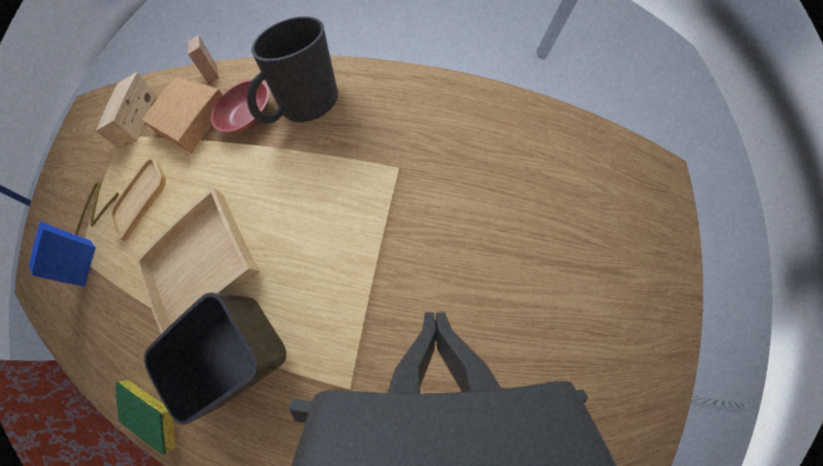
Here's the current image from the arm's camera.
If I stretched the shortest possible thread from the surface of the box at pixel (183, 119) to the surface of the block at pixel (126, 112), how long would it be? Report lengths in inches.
about 1.5 inches
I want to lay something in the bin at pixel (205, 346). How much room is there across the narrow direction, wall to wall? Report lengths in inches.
about 2.9 inches
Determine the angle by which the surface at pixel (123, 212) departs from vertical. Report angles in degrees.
about 90 deg
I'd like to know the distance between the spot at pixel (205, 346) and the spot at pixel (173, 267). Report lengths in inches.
about 3.9 inches
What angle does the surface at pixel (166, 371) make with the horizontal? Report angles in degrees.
about 90 deg
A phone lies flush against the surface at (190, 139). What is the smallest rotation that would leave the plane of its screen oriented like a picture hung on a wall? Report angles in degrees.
about 0 deg
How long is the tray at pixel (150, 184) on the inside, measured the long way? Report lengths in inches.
about 4.3 inches
